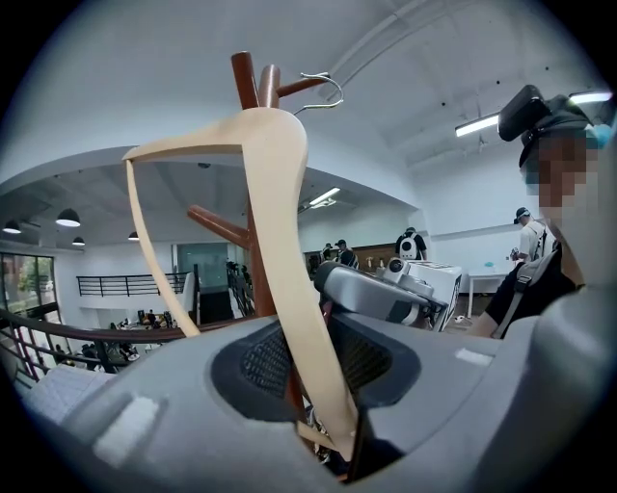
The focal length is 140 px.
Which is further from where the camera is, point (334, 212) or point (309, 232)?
point (309, 232)

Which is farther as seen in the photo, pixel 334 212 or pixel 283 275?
pixel 334 212

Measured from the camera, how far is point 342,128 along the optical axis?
1.61m

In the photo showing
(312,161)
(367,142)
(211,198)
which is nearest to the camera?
(312,161)

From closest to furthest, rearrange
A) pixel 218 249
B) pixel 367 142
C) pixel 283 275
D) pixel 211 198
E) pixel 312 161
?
pixel 283 275 → pixel 312 161 → pixel 367 142 → pixel 211 198 → pixel 218 249

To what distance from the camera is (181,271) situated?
449.1 centimetres

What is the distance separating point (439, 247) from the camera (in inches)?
105.78

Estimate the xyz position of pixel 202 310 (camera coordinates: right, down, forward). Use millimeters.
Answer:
(-3914, 2466, 4322)

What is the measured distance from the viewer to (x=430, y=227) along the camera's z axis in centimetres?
276.5

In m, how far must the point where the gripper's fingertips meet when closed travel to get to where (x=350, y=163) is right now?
1.84

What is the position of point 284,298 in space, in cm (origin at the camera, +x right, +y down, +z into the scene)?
(-1.4, 3.1, 7.7)

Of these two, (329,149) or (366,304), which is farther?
(329,149)

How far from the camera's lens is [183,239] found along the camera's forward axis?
14.090ft

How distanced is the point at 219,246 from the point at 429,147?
727.0cm

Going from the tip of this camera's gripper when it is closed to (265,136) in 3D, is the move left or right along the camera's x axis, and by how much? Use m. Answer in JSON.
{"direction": "left", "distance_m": 0.039}

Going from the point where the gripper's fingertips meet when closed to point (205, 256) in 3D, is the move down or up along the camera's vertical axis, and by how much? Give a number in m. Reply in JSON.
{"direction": "down", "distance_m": 0.483}

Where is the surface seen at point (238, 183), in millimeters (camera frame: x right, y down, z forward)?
(-2016, -1685, 3685)

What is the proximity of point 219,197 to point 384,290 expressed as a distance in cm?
539.1

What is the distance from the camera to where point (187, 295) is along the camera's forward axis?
11.543 ft

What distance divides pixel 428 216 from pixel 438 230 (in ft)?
1.30

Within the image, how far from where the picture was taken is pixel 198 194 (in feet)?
12.43

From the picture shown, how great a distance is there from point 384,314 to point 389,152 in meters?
3.19

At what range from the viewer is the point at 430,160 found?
2458 millimetres

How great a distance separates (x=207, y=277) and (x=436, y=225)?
752.0cm

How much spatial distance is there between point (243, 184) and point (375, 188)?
3553 millimetres

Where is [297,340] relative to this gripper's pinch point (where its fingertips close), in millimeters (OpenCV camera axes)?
(-15, 3, -36)

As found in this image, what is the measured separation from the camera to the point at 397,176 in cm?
233.7
